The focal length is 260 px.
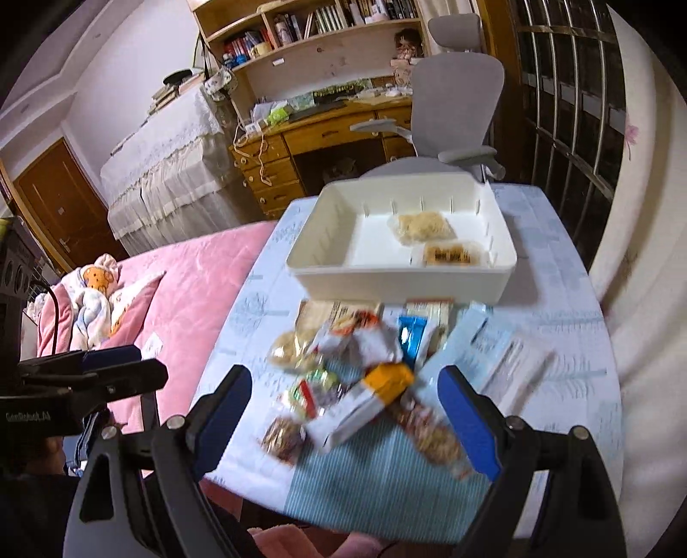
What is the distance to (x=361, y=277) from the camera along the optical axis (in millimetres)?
343

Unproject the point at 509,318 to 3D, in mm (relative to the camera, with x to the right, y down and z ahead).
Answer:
(232, 34, 317)

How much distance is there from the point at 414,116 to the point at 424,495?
1.24m

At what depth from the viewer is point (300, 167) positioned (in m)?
1.36

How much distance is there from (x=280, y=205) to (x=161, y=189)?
0.86m

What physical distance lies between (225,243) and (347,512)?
90.7 cm

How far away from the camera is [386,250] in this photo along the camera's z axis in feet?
1.51

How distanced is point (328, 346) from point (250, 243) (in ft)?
2.16

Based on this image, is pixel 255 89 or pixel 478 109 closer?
pixel 478 109

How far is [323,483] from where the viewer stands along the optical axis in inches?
9.91

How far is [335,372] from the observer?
32.8 cm

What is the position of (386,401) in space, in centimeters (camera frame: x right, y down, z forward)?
(4.4, 11.3, 26.1)

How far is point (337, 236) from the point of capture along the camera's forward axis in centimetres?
51.9

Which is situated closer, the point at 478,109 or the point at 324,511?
the point at 324,511

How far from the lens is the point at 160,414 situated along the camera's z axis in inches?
20.25

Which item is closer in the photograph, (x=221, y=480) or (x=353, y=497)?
(x=353, y=497)

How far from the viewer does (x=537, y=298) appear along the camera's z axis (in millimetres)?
319
